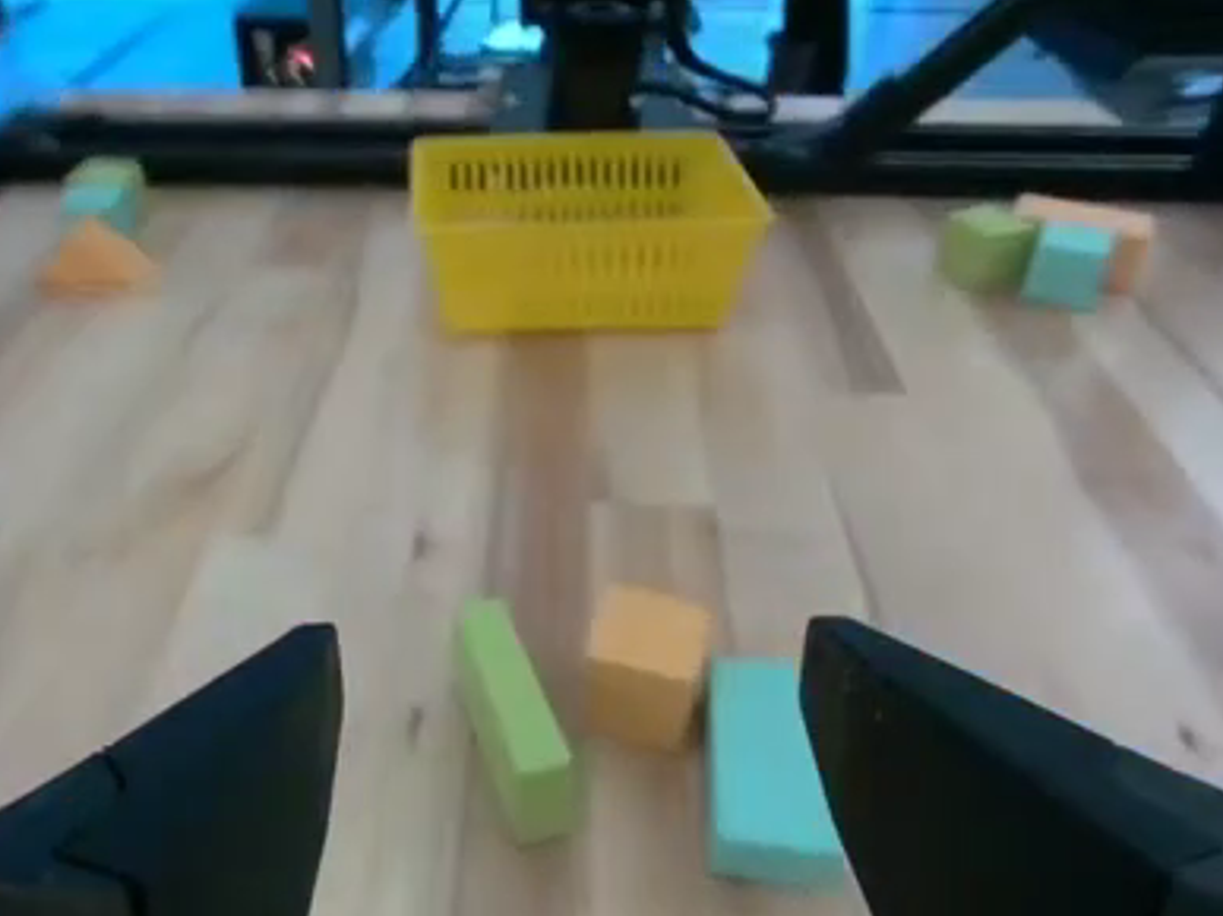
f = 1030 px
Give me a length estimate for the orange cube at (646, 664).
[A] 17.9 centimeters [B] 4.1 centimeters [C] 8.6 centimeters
B

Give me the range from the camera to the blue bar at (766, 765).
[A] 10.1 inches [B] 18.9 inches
A

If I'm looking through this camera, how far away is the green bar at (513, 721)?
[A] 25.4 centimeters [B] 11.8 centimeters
A

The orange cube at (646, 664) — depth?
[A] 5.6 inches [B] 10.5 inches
B

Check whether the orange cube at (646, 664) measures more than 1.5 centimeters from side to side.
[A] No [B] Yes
B

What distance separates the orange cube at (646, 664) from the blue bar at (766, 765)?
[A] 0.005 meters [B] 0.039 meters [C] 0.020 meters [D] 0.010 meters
B

